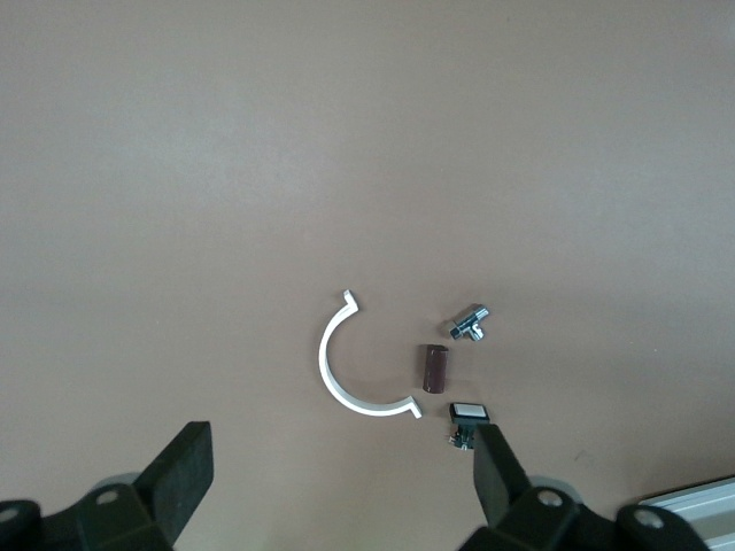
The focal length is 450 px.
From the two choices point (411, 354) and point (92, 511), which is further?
point (411, 354)

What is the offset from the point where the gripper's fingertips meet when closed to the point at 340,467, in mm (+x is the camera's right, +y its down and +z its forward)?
(-34, 211, 483)

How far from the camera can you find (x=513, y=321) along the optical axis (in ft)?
2.01

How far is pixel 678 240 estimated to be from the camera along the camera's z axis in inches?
23.43

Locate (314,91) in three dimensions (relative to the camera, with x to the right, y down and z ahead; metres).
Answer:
(-0.074, -0.245, 0.575)

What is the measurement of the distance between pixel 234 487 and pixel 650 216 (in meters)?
0.70

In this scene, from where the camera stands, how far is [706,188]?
0.58 metres

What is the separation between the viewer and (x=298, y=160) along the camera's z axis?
1.928 ft

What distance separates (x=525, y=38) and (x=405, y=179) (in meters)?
0.23

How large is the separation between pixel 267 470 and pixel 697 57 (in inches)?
31.68

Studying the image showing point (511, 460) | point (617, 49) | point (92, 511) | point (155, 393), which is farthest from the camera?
point (155, 393)

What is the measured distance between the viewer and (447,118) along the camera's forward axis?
0.58 metres

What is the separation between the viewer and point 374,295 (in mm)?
612

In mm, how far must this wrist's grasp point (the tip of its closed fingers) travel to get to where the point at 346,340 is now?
458

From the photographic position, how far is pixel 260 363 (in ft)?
2.06

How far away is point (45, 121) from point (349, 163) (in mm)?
407

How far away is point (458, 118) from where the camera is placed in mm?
578

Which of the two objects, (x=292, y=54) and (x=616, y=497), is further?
(x=616, y=497)

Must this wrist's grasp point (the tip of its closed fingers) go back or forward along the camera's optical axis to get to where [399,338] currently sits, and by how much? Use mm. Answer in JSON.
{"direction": "forward", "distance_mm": 455}

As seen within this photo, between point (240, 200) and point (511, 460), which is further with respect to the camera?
point (240, 200)

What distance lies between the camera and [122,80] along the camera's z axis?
576 millimetres

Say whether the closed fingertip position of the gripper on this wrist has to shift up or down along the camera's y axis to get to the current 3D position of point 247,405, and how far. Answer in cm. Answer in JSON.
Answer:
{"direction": "down", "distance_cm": 11.8}

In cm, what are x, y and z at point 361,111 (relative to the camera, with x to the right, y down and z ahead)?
(-1.3, -21.9, 57.8)

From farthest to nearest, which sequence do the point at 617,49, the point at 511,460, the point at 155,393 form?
the point at 155,393, the point at 617,49, the point at 511,460

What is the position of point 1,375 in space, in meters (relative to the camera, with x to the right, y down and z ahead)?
(-0.531, 0.137, 0.634)

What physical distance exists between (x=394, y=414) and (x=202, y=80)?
0.52m

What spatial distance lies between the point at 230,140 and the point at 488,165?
1.123 feet
